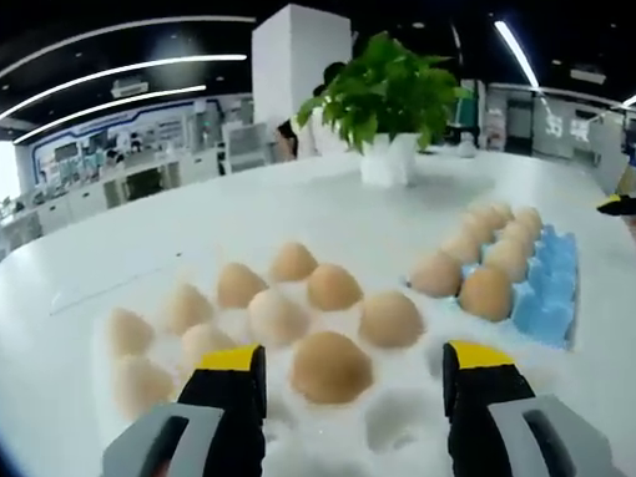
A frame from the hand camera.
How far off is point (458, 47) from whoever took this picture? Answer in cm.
116.7
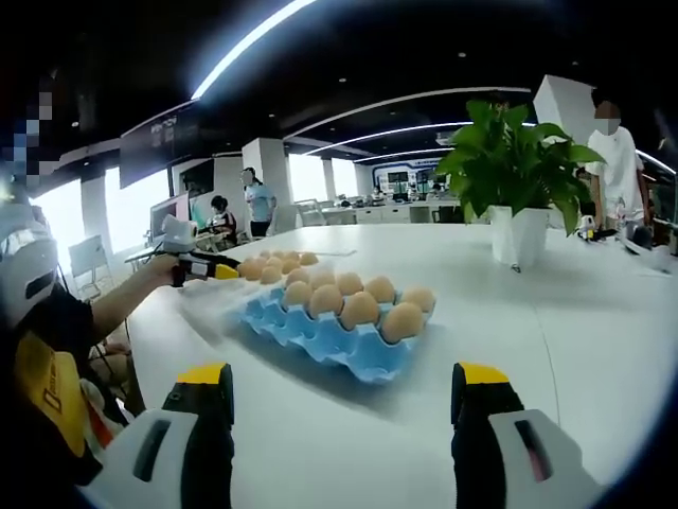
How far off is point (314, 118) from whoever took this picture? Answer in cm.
354.5
